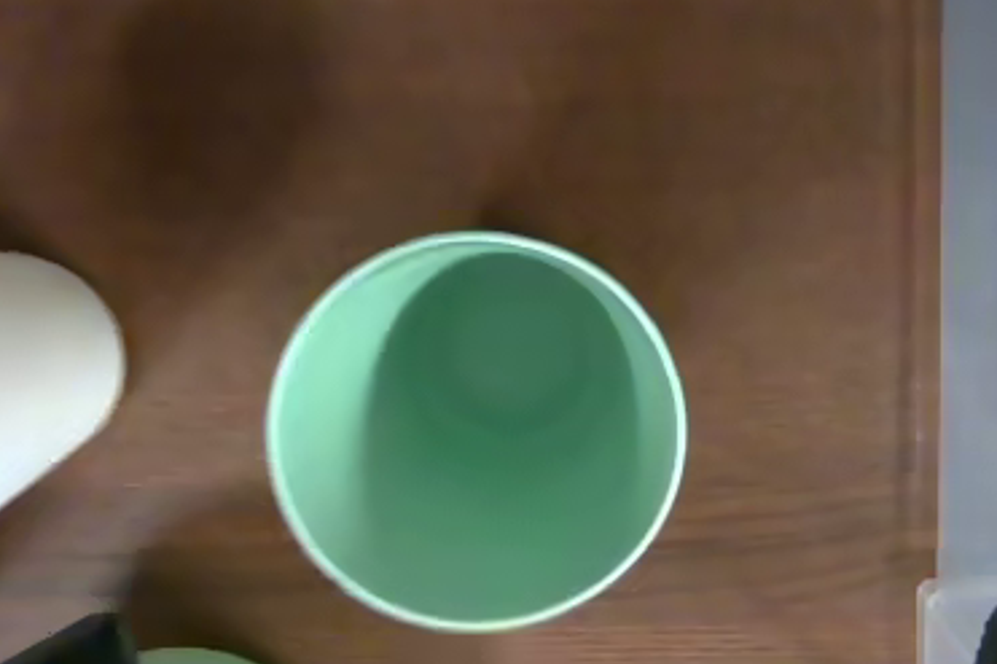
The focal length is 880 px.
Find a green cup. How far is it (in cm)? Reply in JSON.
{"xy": [479, 434], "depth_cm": 24.7}
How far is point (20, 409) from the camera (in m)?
0.189
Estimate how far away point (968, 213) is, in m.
0.234
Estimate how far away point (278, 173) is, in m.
0.241
